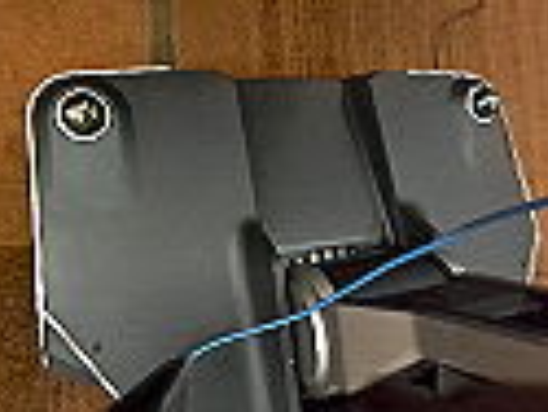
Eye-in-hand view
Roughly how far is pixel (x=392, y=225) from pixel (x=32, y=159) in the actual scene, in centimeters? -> My estimate is 42.0 cm.
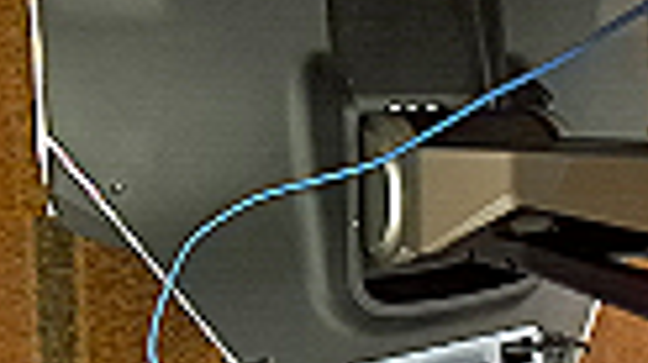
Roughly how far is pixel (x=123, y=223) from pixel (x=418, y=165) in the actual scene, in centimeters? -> My estimate is 22.3 cm.
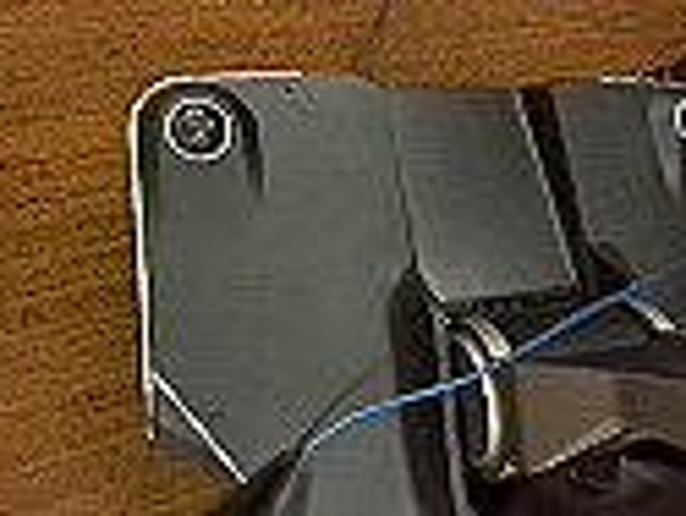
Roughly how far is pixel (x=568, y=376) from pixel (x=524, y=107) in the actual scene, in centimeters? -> My estimate is 36.2 cm.
